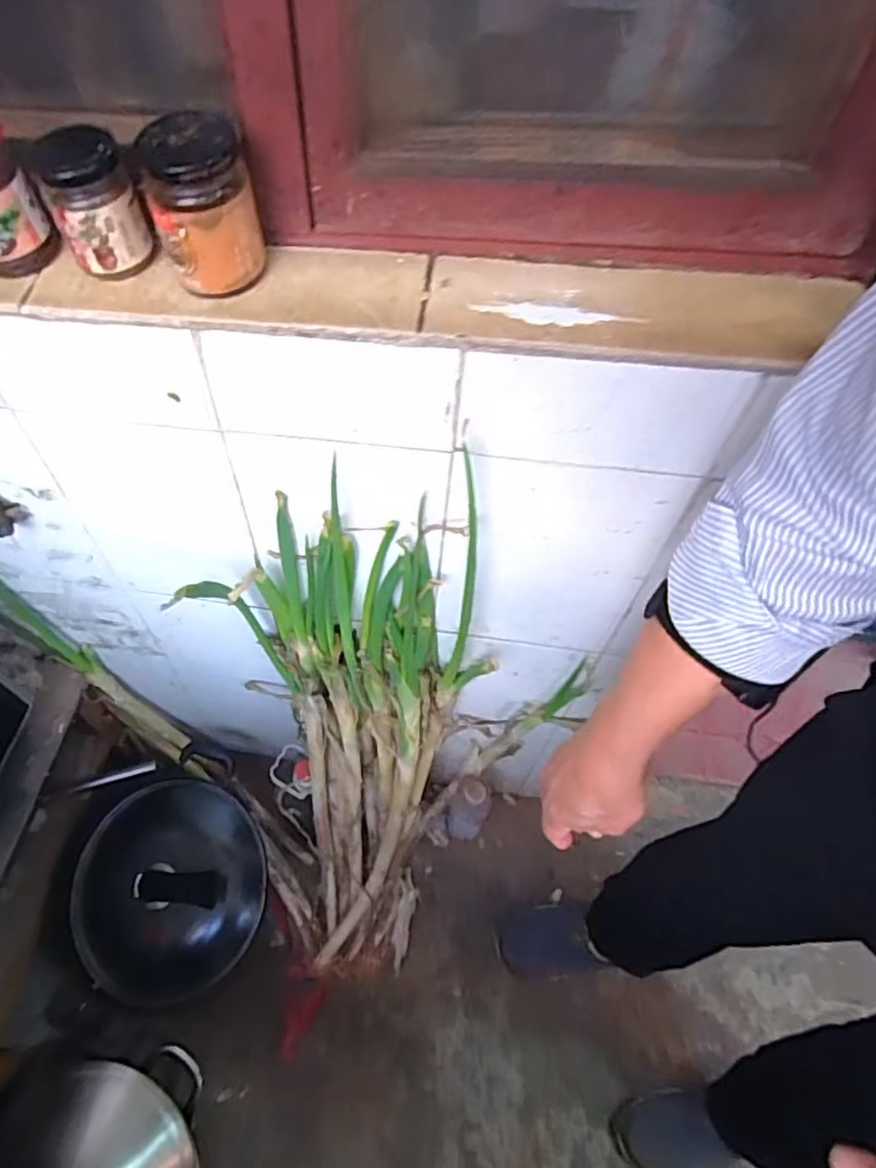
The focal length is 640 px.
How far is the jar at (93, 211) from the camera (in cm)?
45.9
